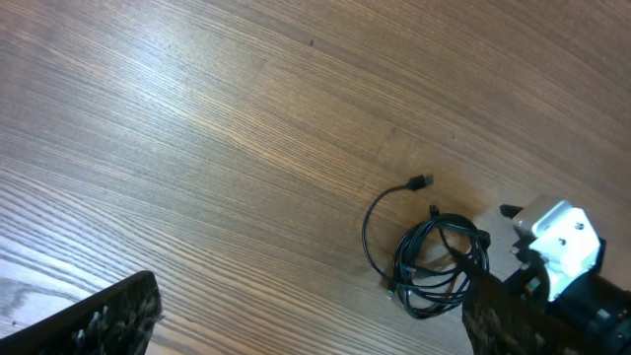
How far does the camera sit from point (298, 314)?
Roughly 386 millimetres
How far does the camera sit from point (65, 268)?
Roughly 345 millimetres
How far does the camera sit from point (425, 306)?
Roughly 407 millimetres
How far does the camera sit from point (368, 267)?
Roughly 393 millimetres
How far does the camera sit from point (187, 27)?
Roughly 341 millimetres
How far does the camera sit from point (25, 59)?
Roughly 323 millimetres
